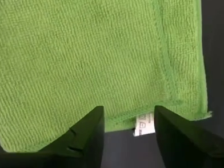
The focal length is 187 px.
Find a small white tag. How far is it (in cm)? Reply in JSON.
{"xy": [143, 127], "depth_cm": 14.6}
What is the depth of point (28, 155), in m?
0.035
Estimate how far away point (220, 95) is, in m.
0.152
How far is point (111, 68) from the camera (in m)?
0.138
